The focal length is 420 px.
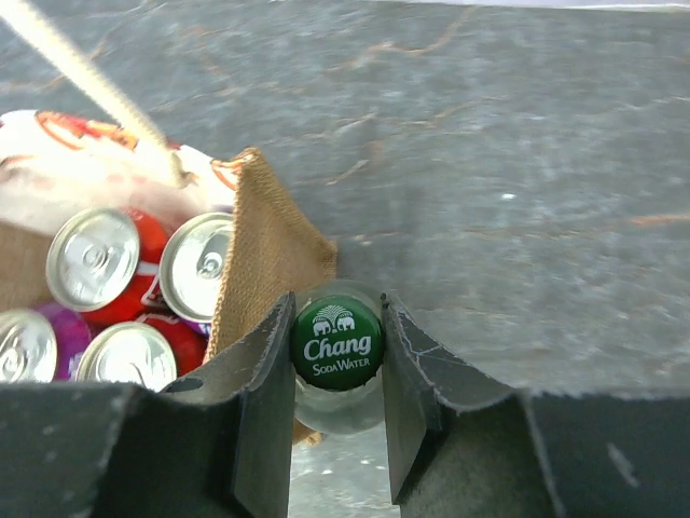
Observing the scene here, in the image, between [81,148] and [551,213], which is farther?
[551,213]

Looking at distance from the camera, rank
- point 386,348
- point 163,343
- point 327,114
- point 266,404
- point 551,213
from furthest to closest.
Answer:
point 327,114 → point 551,213 → point 163,343 → point 386,348 → point 266,404

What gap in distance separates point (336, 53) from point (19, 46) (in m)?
0.330

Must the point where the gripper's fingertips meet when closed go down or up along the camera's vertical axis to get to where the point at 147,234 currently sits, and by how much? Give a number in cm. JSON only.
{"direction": "up", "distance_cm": 3.1}

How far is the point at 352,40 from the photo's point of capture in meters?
0.350

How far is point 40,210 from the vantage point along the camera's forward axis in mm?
244

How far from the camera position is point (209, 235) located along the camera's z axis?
20.9cm

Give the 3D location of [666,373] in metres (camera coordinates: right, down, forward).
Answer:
(0.198, 0.070, 0.256)

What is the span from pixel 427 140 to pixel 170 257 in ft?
0.672

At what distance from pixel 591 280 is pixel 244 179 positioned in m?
0.233

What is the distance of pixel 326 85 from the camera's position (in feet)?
1.131

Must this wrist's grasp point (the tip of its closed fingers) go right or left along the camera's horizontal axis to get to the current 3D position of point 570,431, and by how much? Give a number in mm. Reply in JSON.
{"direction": "right", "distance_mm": 19}

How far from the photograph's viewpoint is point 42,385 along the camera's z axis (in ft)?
0.113

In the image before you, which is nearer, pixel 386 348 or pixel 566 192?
pixel 386 348

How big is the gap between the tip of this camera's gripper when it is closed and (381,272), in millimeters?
155

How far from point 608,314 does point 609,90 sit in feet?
0.534

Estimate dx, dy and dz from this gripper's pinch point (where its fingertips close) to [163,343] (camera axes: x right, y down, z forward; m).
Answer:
(-0.085, 0.023, 0.051)

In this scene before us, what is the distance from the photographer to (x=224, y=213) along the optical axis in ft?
0.686

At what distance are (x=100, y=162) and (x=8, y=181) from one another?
0.192 ft

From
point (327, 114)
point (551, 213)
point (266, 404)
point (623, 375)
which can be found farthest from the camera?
point (327, 114)

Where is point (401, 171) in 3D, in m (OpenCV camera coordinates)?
(0.043, -0.067, 0.316)

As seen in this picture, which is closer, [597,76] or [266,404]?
[266,404]

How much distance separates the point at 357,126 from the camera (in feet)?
1.086

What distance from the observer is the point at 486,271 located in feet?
0.947

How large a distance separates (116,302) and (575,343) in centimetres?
27.2

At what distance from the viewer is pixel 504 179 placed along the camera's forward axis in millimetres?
301

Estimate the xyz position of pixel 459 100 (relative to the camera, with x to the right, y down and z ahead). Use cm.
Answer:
(8.8, -12.2, 32.0)
